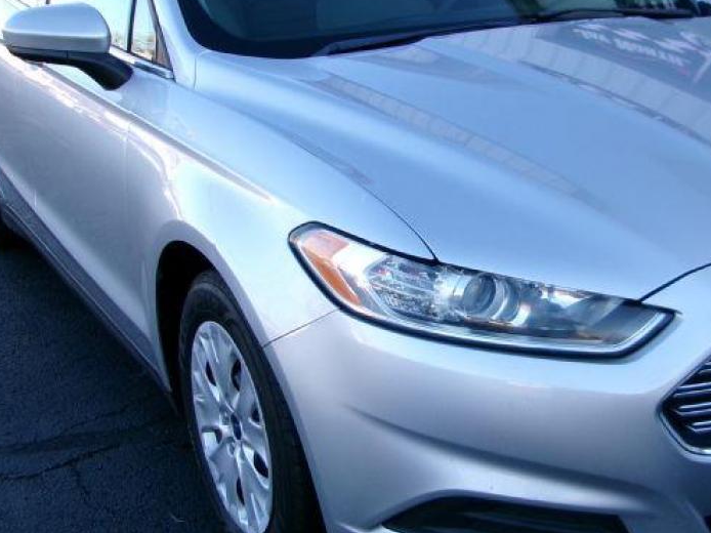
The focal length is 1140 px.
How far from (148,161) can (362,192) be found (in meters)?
0.89

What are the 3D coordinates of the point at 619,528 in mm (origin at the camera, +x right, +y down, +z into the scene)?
(480, 477, 2041)

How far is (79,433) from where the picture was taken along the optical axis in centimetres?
367

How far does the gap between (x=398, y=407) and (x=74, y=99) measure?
1914mm

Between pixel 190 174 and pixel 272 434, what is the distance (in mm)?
682

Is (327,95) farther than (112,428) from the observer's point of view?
No

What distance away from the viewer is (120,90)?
3.22 meters

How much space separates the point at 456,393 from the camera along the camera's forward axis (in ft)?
6.67

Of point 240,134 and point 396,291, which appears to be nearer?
point 396,291

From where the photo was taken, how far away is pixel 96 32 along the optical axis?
3.11 metres

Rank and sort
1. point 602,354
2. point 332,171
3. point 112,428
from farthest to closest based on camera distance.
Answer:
1. point 112,428
2. point 332,171
3. point 602,354

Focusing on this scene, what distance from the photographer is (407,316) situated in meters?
2.11

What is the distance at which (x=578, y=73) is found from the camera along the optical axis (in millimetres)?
2796

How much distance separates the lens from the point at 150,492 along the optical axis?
329cm

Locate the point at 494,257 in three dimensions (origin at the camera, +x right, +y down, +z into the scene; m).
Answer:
(0.25, -0.02, 2.07)

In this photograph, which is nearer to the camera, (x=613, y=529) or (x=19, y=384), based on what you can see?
(x=613, y=529)

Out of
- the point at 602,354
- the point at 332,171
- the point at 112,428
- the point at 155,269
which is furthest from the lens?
the point at 112,428

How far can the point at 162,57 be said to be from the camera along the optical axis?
10.2 feet

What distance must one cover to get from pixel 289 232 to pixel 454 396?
0.53 m

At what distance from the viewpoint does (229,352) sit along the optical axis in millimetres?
2626

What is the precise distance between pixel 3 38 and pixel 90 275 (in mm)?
765

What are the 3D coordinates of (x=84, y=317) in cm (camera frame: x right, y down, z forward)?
(-107, 20, 468)

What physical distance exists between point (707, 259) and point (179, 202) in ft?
4.22
